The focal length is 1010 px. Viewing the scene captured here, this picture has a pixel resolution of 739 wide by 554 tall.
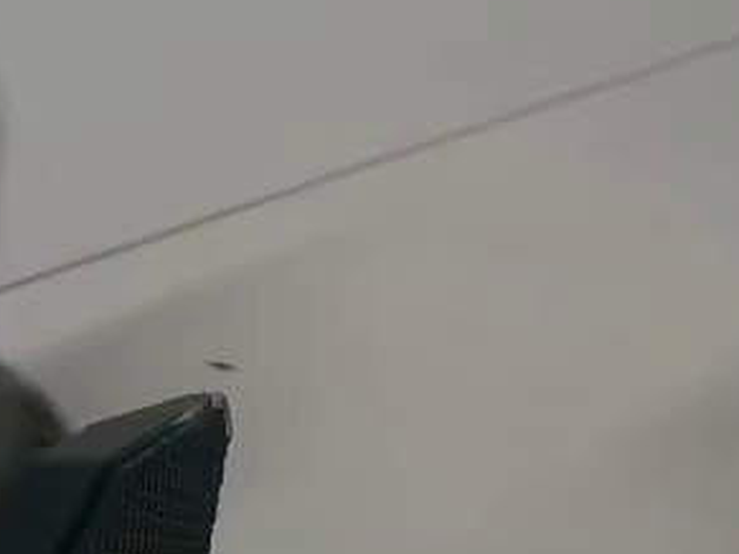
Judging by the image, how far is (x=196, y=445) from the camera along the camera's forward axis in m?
0.097

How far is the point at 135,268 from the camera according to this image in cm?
29.0

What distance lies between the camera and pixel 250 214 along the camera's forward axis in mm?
315

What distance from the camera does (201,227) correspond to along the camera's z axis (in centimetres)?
30.7
